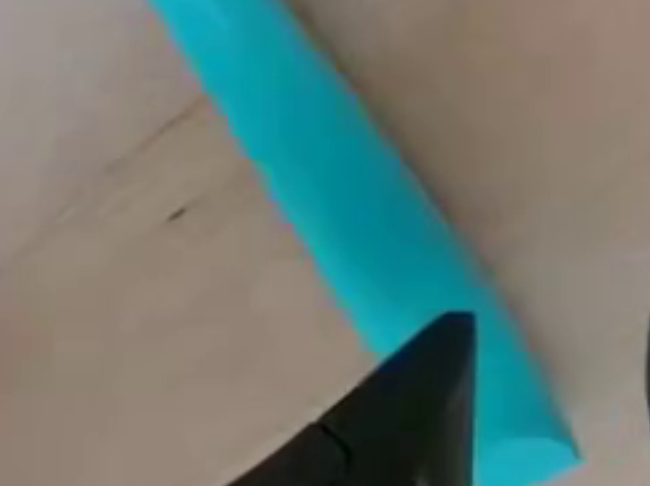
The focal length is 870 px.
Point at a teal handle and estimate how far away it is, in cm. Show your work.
Location: (404, 275)
Edges: (258, 166), (356, 101)
Size in pixels = sqrt((356 - 258)**2 + (166 - 101)**2) = 118 px
Physical size ~ 1.6 cm
Depth = focal length * physical size / size in pixels = 870 * 1.6 / 118 = 11.8 cm
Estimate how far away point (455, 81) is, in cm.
12.4
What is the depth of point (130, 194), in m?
0.126
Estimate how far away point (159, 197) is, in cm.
12.6
